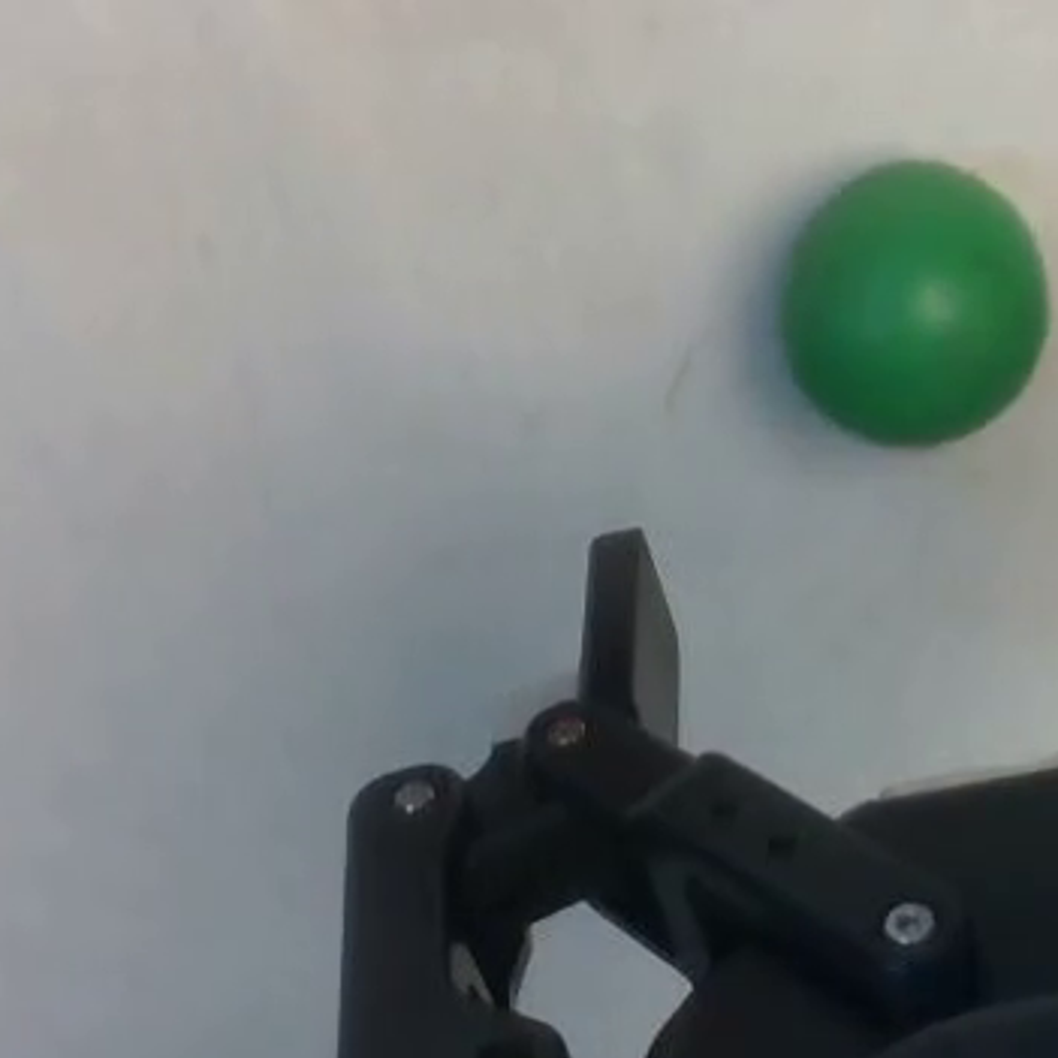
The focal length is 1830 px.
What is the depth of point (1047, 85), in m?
0.30
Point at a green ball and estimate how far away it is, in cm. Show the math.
Location: (914, 284)
Endpoints: (816, 403), (1010, 209)
Size in pixels = √((1010 − 816)² + (403 − 209)²) = 274 px
Real size ≈ 4.2 cm
Distance from the camera = focal length × real size ÷ size in pixels = 1830 × 4.2 ÷ 274 = 28.1 cm
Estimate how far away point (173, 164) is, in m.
0.30
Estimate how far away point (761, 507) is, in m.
0.34
